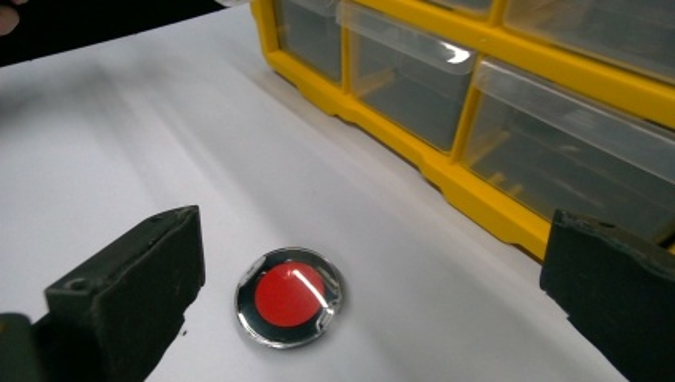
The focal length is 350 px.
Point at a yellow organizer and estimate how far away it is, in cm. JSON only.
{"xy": [371, 54], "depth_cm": 26.8}
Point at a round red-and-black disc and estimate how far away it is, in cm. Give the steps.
Location: (288, 288)
Edge pixels: (251, 335), (325, 261)
Span in pixels = sqrt((325 - 251)^2 + (335 - 261)^2) = 105 px
Physical span ≈ 6.0 cm
Depth = focal length * physical span / span in pixels = 350 * 6.0 / 105 = 20.0 cm
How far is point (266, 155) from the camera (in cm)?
29.8
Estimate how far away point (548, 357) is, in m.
0.180
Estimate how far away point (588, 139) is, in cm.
15.8
